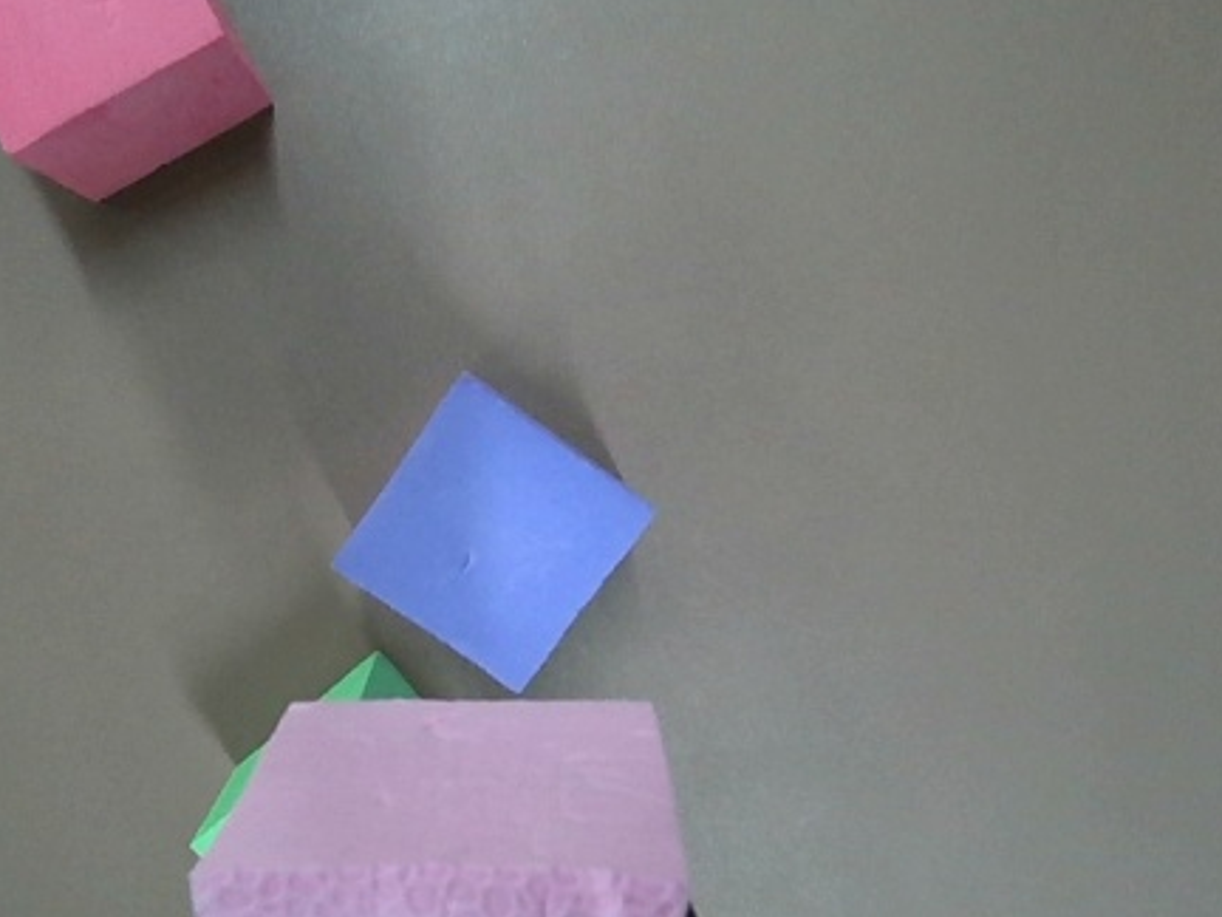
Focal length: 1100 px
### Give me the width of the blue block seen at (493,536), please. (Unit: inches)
2.3 in.

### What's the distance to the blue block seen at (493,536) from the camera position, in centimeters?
27.8 cm.

